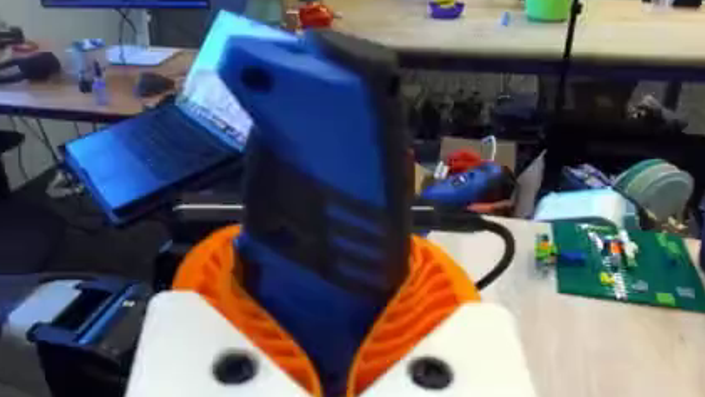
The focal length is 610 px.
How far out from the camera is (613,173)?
7.081ft

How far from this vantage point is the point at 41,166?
2832 mm

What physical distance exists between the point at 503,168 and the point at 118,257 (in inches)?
68.27

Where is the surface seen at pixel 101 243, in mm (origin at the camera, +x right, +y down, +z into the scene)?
(-1011, 182, 2406)

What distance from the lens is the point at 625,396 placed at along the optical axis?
0.580 m

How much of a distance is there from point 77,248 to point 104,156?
1485mm

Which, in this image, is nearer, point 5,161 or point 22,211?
point 22,211

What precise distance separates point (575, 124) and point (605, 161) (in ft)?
0.569

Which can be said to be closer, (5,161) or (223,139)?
(223,139)

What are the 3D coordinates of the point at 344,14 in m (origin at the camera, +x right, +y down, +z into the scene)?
(-0.038, -0.774, 2.571)

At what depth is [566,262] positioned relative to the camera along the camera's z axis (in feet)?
2.511

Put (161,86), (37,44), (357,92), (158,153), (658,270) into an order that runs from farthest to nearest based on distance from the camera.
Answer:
(37,44)
(161,86)
(158,153)
(658,270)
(357,92)

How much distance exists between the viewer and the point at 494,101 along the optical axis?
10.249ft

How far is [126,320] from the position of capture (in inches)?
14.43

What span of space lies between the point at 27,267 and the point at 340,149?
1586 millimetres

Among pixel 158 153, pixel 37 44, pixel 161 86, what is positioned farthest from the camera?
pixel 37 44

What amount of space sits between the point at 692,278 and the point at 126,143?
0.907 metres

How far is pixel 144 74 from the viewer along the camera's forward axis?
1.692 meters

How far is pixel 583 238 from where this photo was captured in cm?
80.7

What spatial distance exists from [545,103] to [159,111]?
212.1 centimetres

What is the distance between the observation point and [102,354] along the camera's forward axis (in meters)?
0.336

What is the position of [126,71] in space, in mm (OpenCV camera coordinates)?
(-698, -393, 1849)
